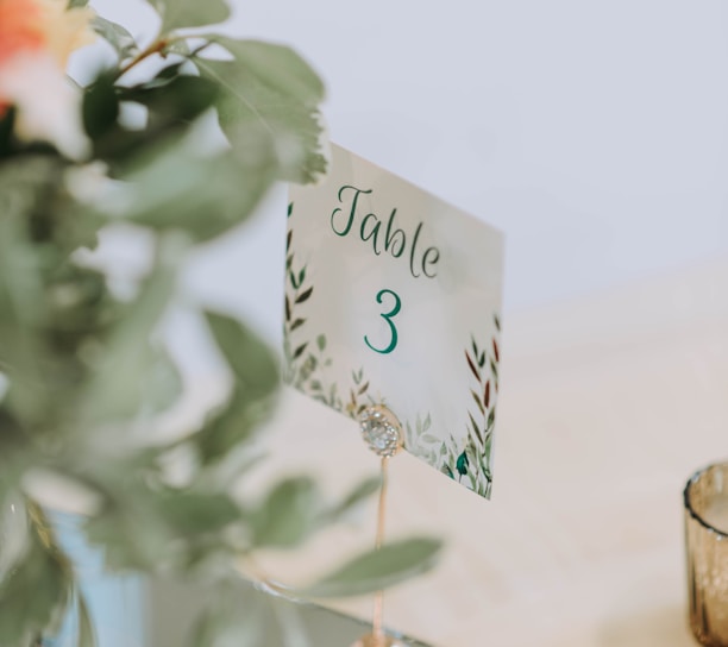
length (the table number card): 14 centimeters
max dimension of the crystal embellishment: 2 centimeters
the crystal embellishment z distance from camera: 70 centimeters
